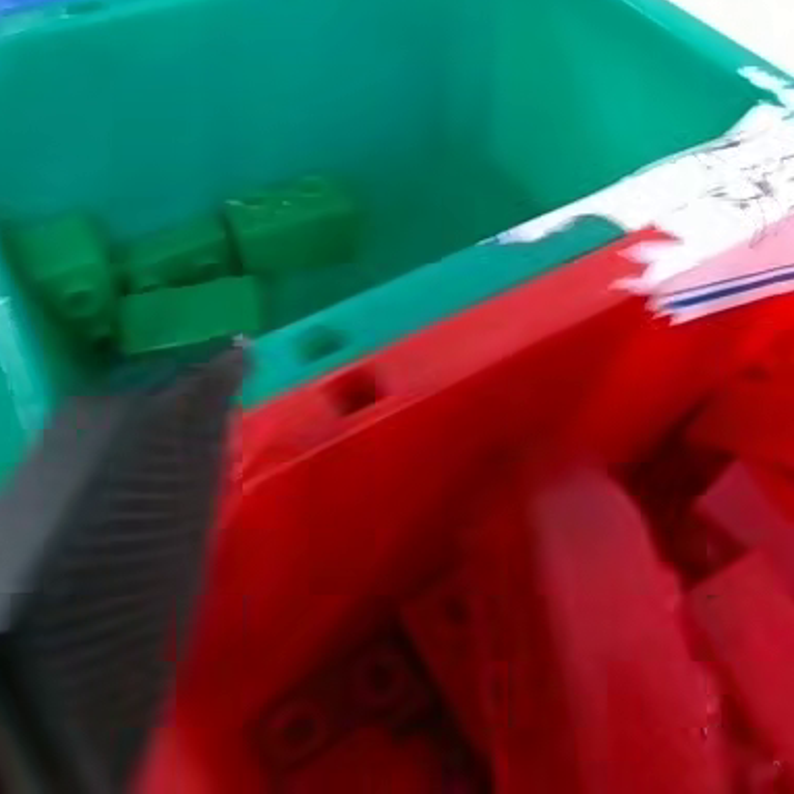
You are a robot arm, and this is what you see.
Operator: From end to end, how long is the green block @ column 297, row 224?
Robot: 33 mm
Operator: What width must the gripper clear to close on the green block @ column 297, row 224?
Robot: 23 mm
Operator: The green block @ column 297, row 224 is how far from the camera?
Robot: 222 mm
